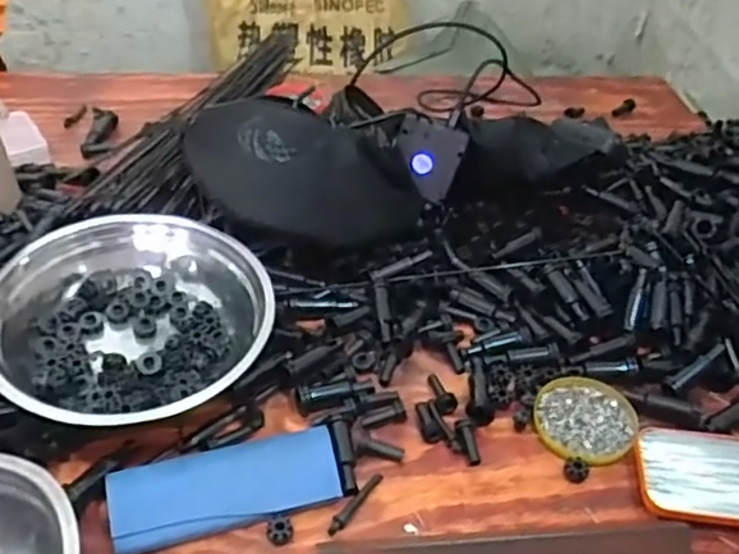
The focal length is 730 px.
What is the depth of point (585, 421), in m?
0.605
